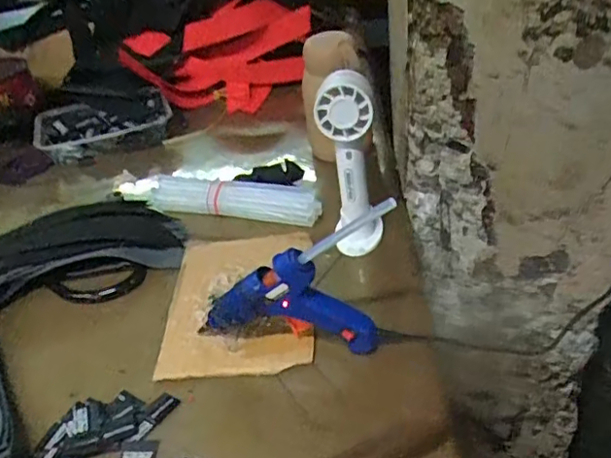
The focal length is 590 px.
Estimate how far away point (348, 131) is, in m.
0.515
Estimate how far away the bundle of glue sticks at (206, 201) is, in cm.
63.3
